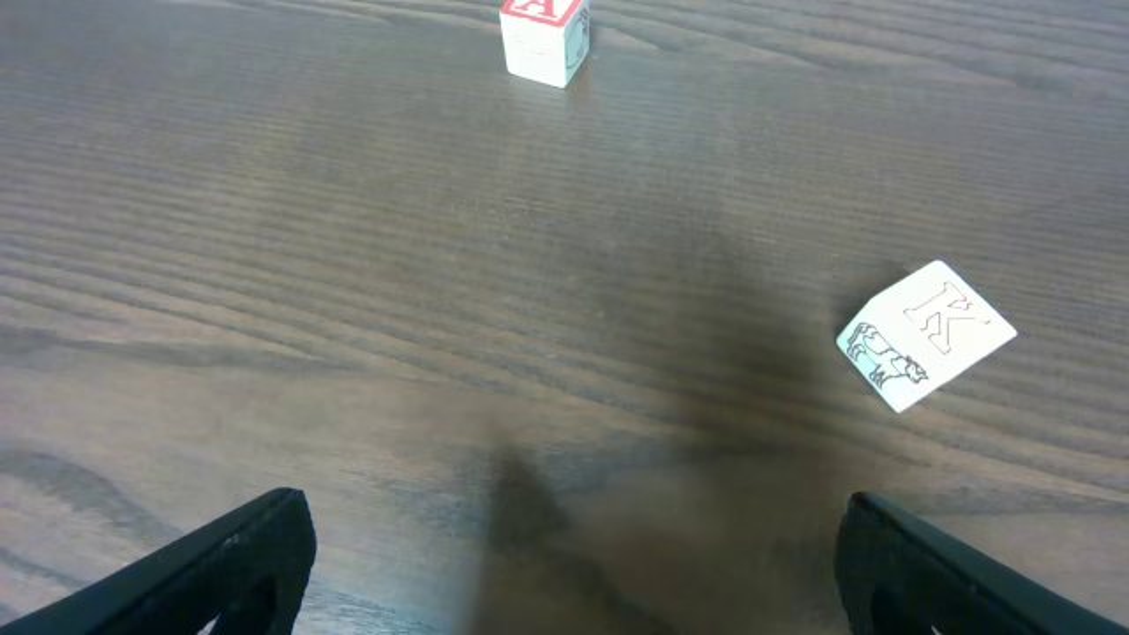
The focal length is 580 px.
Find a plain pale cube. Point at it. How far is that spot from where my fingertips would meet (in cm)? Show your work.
Where the fingertips would meet: at (561, 521), depth ≈ 9.5 cm
Plain pale cube: at (547, 29), depth ≈ 23.6 cm
Ahead = object depth - fingertip depth = 23.6 - 9.5 = 14.1 cm
Right of the fingertips ≈ -0.7 cm
Down from the fingertips ≈ -15.4 cm
Total distance = sqrt(ahead^2 + right^2 + down^2) = sqrt(14.1^2 + (-0.7)^2 + (-15.4)^2) = 20.9 cm
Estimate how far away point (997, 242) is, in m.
0.215
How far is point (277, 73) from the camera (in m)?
0.270
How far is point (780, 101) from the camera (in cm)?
25.3
